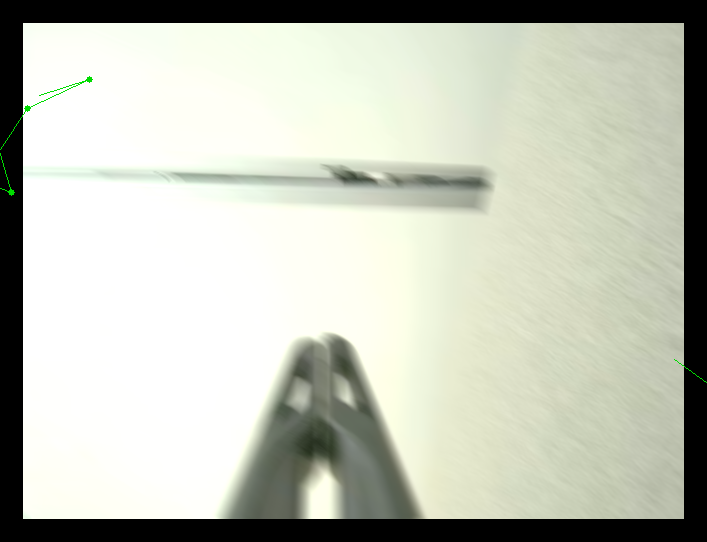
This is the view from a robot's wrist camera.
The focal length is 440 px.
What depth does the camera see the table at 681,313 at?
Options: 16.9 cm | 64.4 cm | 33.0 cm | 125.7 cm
16.9 cm
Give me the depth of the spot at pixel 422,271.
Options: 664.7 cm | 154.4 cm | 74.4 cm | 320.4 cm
74.4 cm
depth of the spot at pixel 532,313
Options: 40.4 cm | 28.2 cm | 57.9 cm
28.2 cm
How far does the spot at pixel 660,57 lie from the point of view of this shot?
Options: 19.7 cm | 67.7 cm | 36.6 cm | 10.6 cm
19.7 cm
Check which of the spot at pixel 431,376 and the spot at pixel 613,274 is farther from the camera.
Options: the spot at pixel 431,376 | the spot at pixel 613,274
the spot at pixel 431,376
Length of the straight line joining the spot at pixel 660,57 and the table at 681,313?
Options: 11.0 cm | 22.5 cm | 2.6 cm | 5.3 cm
11.0 cm
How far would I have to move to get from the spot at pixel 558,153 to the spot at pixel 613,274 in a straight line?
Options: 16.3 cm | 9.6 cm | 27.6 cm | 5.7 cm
9.6 cm
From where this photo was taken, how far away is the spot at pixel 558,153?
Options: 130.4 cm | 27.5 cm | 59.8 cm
27.5 cm
